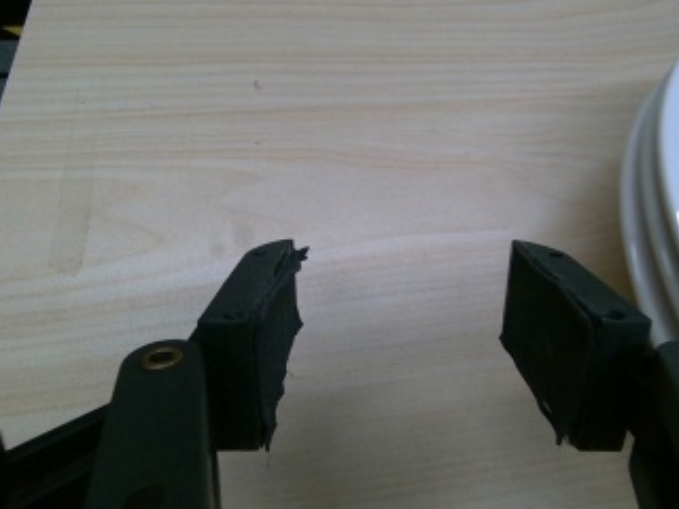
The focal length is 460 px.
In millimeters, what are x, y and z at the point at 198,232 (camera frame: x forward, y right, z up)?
(149, -45, 7)

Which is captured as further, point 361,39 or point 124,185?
point 361,39

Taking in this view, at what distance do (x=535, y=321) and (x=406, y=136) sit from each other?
0.106 meters

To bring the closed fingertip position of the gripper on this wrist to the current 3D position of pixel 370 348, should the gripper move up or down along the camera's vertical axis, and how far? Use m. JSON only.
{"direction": "down", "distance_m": 0.020}

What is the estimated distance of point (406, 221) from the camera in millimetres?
153

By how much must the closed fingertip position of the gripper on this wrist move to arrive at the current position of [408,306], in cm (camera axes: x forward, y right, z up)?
(2.6, 0.5, -0.8)

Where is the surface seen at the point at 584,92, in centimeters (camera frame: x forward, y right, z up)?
(18.8, 10.3, 6.9)

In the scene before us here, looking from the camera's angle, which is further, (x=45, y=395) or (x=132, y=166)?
(x=132, y=166)

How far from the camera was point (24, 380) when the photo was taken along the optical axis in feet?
0.414

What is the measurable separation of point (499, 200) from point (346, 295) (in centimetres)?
6.5

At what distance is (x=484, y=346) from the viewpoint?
133 mm

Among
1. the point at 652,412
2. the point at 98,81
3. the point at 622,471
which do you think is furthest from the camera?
the point at 98,81

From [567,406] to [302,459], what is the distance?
70mm

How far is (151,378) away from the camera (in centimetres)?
6.5

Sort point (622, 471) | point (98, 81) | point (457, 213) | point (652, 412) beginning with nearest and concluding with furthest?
point (652, 412) → point (622, 471) → point (457, 213) → point (98, 81)

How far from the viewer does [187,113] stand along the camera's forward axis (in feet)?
0.572

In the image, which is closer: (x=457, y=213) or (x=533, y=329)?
(x=533, y=329)

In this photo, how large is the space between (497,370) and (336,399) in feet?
0.153

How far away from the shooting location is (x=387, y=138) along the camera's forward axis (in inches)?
6.72

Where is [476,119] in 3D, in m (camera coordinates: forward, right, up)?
(0.177, 0.054, 0.053)

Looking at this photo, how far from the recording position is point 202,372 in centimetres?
6.7

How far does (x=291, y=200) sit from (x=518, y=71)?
0.116 m

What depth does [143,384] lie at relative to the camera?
2.53 inches

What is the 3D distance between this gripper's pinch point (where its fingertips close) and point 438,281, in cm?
3.3

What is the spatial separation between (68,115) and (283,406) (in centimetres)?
13.3

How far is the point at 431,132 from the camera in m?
0.173

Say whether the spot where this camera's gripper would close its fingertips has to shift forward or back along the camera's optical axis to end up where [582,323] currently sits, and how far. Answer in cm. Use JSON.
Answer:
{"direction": "back", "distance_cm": 4.4}
